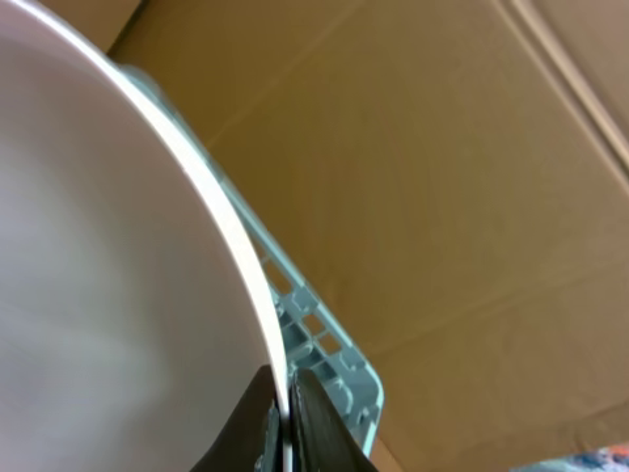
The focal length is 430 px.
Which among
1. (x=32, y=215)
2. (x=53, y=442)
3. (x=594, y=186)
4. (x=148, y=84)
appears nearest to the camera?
(x=32, y=215)

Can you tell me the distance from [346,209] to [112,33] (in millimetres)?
379

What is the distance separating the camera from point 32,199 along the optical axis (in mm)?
97

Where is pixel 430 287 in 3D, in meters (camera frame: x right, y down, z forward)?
(0.136, 0.061, 0.515)

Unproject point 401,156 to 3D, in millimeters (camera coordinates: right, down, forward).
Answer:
(95, -87, 476)

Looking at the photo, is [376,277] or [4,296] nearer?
[4,296]

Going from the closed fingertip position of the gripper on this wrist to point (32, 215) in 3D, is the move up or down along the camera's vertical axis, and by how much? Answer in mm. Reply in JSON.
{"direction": "up", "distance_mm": 39}

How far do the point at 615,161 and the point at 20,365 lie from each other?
48.2cm

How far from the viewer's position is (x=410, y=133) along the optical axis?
1.522 ft

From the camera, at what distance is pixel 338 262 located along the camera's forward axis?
0.544m

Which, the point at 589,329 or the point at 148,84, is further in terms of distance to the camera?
the point at 148,84

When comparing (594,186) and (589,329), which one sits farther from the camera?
(589,329)

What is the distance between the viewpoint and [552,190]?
43.7 cm

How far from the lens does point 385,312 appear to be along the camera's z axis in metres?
0.545

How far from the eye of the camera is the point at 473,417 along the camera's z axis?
1.805 feet

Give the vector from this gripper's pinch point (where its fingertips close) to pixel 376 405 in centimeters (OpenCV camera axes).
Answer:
(7.4, 15.1, 37.6)

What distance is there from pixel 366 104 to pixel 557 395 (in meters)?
0.397

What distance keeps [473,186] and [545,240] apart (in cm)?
9.1

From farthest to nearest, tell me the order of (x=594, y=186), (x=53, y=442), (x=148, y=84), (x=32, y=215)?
(x=148, y=84) > (x=594, y=186) > (x=53, y=442) > (x=32, y=215)

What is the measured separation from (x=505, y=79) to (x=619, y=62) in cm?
8.9

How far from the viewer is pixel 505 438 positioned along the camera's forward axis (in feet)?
1.787

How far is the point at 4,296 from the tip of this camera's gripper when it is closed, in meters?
0.081

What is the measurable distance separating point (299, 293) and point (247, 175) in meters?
0.171

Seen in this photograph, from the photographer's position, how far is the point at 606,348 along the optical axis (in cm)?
47.2

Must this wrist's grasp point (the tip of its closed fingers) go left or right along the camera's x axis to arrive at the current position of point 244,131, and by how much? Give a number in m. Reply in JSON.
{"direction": "left", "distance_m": 0.082}

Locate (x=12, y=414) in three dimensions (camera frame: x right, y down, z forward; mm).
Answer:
(-93, 55, 124)

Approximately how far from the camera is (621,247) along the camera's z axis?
17.11 inches
